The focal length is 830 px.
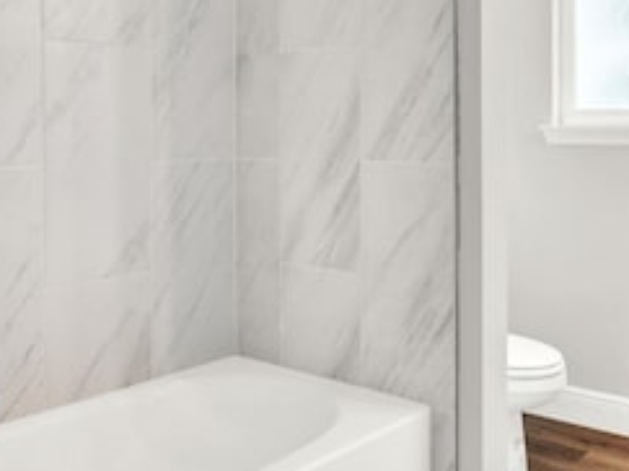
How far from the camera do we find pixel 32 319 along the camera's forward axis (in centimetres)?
201

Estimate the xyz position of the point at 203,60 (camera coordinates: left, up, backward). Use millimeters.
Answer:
(291, 472, -2242)

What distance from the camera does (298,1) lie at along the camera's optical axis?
2.14 m

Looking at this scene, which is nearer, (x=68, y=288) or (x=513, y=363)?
(x=68, y=288)

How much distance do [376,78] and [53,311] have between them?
92cm

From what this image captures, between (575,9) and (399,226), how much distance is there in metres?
1.47

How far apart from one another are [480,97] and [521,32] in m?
1.38

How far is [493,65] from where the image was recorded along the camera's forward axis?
6.08ft

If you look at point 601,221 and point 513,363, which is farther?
point 601,221

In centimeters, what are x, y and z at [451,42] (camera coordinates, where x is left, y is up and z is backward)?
(-32, 45, -187)

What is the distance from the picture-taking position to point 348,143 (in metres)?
2.09

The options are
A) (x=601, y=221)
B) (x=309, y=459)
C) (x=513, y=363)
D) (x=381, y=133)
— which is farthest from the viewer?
(x=601, y=221)

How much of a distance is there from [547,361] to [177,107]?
1.28 meters

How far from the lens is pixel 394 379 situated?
2.07 m

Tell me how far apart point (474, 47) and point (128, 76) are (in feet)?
2.81

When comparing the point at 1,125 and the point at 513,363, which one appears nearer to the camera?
the point at 1,125

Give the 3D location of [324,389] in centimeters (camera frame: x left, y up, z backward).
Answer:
(-4, -36, -210)

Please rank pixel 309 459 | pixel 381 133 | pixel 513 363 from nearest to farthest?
pixel 309 459 < pixel 381 133 < pixel 513 363

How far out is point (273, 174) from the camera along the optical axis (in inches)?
89.6

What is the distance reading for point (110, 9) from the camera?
2.03m

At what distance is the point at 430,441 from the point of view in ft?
6.55

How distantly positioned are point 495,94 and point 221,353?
1.06m

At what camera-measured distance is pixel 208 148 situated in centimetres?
229
